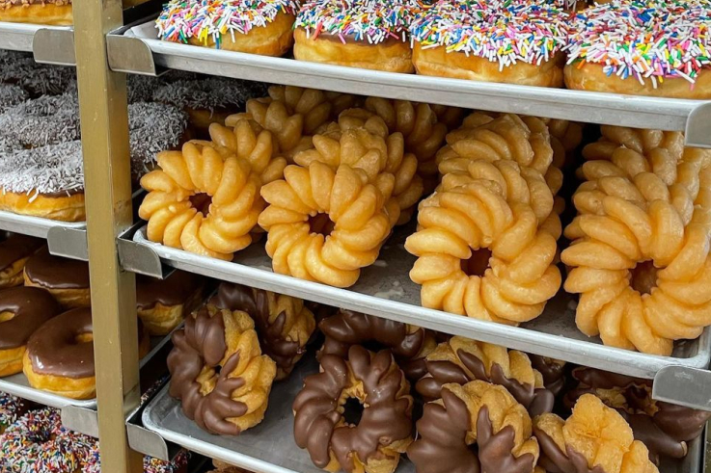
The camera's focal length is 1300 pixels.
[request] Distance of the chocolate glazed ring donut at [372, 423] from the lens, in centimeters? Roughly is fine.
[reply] Its depth is about 96 cm.
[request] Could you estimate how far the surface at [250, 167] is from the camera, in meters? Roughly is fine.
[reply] It's about 0.97 m away.
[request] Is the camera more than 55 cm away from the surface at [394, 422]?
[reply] yes
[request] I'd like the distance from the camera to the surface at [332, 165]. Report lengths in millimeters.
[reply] About 950 mm.
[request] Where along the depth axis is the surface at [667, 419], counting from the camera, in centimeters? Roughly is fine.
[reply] 96 cm or so.
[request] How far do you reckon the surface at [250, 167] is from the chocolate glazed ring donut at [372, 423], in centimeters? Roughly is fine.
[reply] Roughly 21 cm.
